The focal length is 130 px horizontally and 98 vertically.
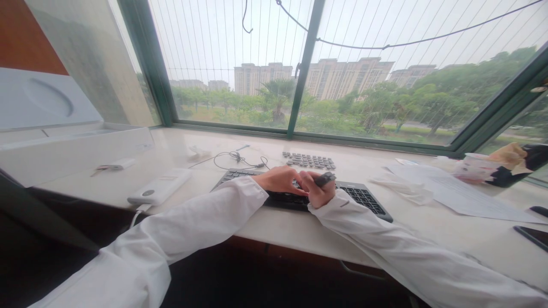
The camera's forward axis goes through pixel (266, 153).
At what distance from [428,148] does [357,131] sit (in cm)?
548.6

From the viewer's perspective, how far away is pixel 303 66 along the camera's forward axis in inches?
25.11

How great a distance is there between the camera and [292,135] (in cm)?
85.9

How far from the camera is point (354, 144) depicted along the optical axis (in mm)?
840

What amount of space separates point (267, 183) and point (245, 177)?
52mm

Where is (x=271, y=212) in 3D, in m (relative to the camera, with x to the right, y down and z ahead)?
(0.010, 0.173, 0.291)

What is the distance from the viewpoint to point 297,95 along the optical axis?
0.716 m

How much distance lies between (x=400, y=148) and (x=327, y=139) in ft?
1.407

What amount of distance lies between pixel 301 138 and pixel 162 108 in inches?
40.94

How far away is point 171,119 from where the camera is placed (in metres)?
1.038

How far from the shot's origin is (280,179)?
0.308 m

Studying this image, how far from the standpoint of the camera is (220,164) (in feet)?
1.682

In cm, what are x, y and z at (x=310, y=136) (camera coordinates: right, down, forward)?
(28.7, -14.8, 86.8)

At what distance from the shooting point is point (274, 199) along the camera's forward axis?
32.5cm

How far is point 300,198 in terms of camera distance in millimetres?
325

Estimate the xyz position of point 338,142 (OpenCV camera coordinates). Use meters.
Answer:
(0.467, -0.094, 0.869)

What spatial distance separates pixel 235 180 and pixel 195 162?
0.286 meters
